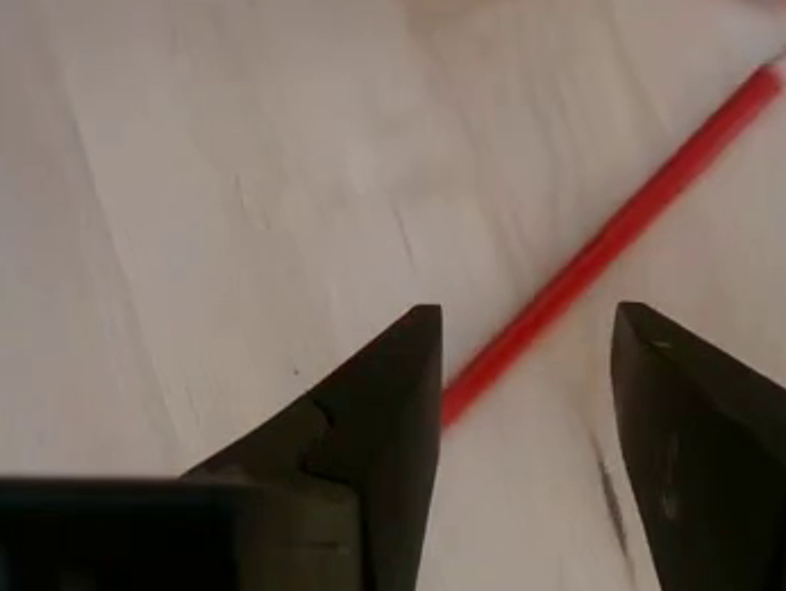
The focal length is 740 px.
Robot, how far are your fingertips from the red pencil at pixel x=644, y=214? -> 7.1 cm.
